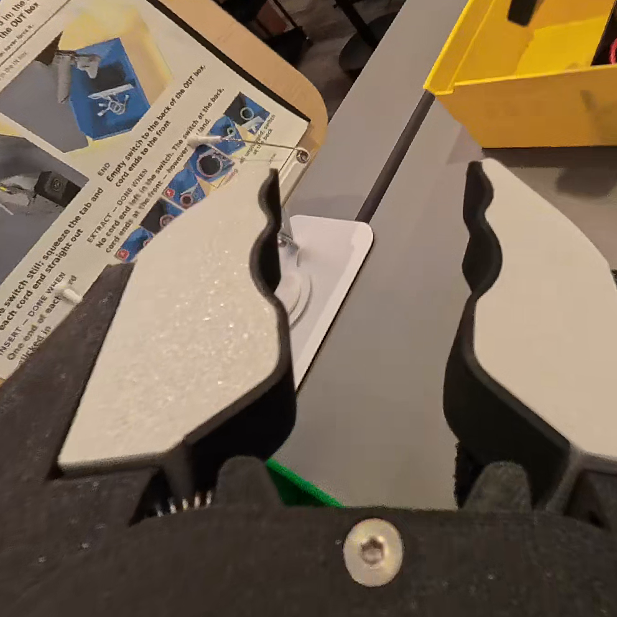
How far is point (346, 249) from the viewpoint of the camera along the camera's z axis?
54.3 cm

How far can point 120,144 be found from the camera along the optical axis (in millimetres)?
390

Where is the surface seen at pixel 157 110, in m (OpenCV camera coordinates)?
(-0.119, -0.161, 0.397)

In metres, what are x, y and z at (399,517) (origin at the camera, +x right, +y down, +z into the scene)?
(0.010, 0.021, 0.057)

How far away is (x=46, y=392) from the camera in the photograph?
0.256 ft

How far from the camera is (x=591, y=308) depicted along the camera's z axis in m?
0.079

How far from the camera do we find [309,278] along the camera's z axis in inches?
21.82

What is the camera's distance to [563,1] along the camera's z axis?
460mm

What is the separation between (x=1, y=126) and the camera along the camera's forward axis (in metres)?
0.362

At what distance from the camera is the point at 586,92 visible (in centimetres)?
33.5

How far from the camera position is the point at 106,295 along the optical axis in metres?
0.091

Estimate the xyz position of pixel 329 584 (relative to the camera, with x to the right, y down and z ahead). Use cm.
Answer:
(0.3, 2.5, 5.4)
